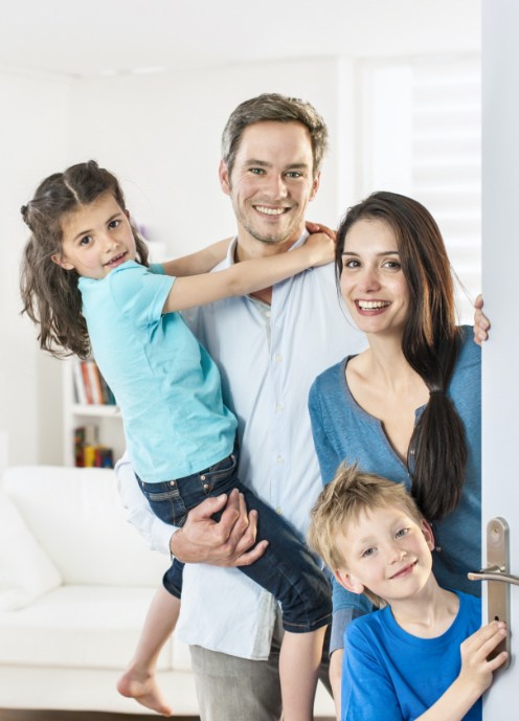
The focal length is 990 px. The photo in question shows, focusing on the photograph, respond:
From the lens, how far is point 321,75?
17.3 feet

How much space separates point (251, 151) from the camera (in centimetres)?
192

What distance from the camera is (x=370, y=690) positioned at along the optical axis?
1.53 metres

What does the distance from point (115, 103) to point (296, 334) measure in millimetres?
4071

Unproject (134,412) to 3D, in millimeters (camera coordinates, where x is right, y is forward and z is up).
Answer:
(-247, 1951, -103)

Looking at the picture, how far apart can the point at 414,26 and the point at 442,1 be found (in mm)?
446

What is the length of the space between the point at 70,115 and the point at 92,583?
9.53ft

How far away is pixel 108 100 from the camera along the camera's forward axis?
223 inches

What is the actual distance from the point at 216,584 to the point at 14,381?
3.82 metres

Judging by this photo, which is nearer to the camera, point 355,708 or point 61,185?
point 355,708

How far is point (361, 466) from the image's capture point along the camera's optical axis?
167cm

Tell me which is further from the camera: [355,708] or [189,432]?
[189,432]

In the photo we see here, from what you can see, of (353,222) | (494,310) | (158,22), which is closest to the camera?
(494,310)

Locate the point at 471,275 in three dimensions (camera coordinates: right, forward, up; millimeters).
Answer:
(1135, 5293, 454)

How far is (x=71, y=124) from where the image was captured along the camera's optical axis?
5.75 m

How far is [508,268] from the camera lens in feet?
4.53

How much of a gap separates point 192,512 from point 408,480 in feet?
1.53

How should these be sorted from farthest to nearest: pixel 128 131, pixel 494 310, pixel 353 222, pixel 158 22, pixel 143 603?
pixel 128 131, pixel 158 22, pixel 143 603, pixel 353 222, pixel 494 310

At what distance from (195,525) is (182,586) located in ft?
0.85

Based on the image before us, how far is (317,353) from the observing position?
1956mm

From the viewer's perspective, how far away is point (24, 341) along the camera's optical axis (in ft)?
18.3

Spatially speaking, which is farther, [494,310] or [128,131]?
[128,131]

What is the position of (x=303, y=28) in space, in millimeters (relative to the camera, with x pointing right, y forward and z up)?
(213, 4734, 1590)
